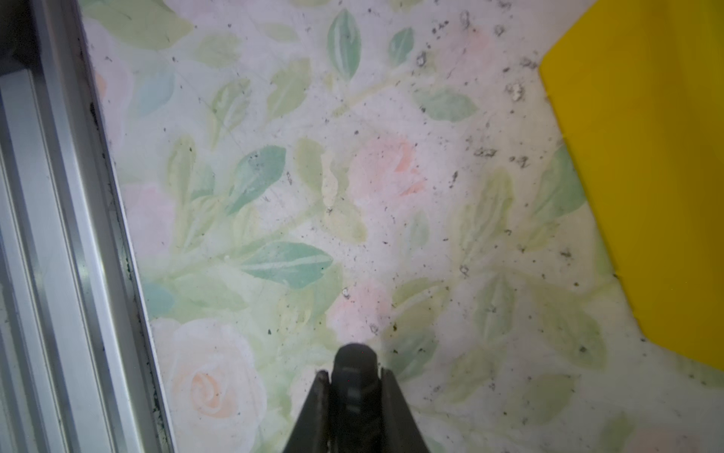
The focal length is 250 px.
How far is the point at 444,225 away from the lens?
146 millimetres

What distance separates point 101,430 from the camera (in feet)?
0.515

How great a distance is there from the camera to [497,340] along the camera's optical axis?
14.5 cm

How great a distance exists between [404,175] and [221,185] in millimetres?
109

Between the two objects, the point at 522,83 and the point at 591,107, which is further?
the point at 522,83

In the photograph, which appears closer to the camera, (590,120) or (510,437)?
(590,120)

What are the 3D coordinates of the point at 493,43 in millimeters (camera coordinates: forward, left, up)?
(144, -78, 102)

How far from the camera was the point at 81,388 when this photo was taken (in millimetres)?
157

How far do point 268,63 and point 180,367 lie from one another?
17.9 cm

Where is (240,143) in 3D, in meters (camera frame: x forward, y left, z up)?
(0.150, 0.069, 0.051)

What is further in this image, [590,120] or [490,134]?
[490,134]

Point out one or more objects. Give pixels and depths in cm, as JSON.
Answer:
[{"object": "aluminium rail", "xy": [59, 235], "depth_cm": 15.6}, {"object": "screwdriver", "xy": [355, 365], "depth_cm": 7.8}]

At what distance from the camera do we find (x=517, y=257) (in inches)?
5.69

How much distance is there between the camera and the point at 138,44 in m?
0.152

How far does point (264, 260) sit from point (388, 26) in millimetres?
146

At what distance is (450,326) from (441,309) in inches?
0.41

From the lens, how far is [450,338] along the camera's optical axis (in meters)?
0.146

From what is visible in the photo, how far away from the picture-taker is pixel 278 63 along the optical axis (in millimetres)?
149
